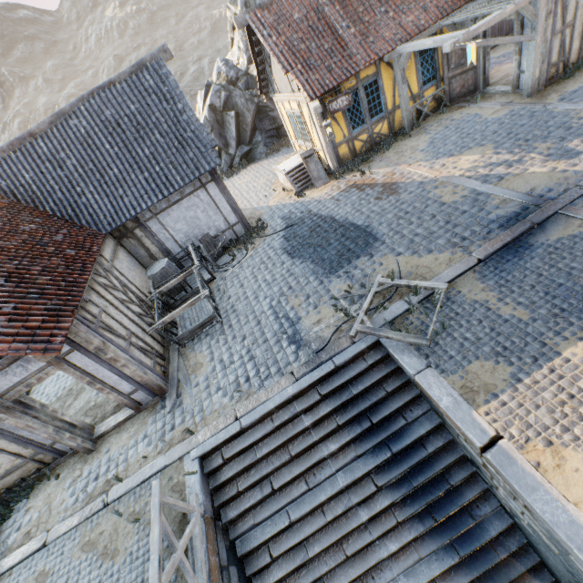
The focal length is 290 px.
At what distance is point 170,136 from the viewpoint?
360 inches

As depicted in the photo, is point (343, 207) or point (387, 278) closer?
point (387, 278)

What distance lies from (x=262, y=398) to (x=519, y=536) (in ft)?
16.4

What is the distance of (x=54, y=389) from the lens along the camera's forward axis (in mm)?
9820

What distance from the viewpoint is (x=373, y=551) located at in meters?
5.19

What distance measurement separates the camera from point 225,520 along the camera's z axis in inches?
217

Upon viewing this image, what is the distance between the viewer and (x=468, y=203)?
7574 mm

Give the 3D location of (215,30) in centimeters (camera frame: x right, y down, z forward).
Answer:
(-1534, -5263, 5878)

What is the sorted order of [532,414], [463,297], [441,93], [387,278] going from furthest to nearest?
1. [441,93]
2. [387,278]
3. [463,297]
4. [532,414]

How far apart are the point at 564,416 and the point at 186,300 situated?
367 inches

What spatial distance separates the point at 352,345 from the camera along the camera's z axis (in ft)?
19.9

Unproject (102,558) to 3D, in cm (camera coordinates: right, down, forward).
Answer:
(-340, 480, 524)

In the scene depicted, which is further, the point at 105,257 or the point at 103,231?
the point at 103,231

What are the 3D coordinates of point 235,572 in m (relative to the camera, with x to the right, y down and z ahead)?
(-0.97, 4.87, 5.05)

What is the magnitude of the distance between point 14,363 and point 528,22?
53.4 ft

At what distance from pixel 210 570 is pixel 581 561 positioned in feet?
15.5

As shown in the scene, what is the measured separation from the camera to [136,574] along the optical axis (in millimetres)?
4828

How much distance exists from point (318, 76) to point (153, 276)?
878 cm

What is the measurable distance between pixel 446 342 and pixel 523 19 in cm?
1099

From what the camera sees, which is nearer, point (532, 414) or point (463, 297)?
point (532, 414)

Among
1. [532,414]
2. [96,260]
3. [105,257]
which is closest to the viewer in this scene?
[532,414]

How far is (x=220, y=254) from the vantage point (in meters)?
11.2

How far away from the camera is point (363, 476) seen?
5.48 m
